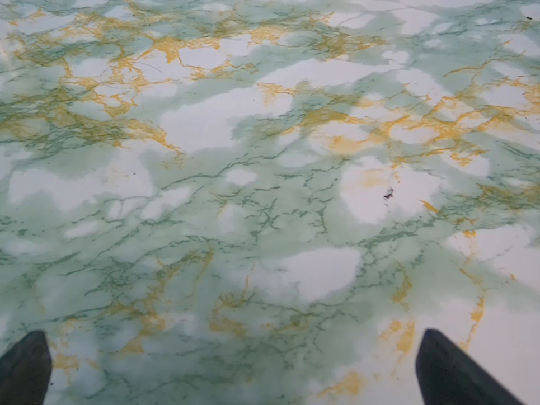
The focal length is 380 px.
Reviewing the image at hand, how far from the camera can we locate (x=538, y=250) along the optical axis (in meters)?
0.215

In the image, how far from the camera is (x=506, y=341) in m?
0.190

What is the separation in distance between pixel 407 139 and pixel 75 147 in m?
0.211

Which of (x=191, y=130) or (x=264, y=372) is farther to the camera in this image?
(x=191, y=130)

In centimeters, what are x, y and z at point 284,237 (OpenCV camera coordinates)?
(0.7, 1.5, 20.7)

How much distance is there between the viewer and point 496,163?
243 mm

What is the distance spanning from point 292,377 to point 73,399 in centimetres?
9.1

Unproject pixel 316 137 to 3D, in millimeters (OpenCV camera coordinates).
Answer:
(29, -41, 244)

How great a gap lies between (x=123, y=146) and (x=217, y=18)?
0.486 ft

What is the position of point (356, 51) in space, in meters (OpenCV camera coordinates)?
(0.068, -0.114, 0.293)

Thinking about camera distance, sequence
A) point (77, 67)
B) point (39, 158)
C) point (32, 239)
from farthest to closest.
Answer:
1. point (77, 67)
2. point (39, 158)
3. point (32, 239)

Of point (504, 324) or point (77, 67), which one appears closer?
point (504, 324)

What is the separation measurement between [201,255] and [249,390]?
0.060m

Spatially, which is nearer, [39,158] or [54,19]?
[39,158]

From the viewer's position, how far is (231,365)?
0.174 m

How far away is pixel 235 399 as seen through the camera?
6.61 inches

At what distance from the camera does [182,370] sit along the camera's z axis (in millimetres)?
171

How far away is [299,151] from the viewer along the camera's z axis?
237 mm

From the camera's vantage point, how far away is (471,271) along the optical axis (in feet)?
0.675

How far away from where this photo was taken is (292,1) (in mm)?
326

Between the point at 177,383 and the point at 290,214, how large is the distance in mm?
94

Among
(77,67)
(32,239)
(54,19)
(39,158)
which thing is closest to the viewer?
(32,239)

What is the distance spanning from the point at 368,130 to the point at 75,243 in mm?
187
